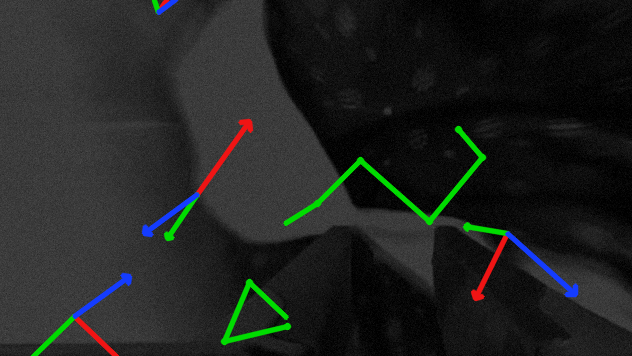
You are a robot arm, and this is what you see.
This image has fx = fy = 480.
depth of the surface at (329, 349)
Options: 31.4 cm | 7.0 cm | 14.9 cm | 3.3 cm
7.0 cm
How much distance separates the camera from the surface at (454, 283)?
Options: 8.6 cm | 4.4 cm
8.6 cm
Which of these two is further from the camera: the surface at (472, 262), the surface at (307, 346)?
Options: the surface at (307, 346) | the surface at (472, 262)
the surface at (472, 262)
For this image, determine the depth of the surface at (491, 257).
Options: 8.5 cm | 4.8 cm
8.5 cm
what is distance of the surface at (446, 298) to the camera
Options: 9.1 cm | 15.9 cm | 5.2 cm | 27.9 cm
9.1 cm
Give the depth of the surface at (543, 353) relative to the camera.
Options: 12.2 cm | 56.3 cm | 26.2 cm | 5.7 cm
5.7 cm
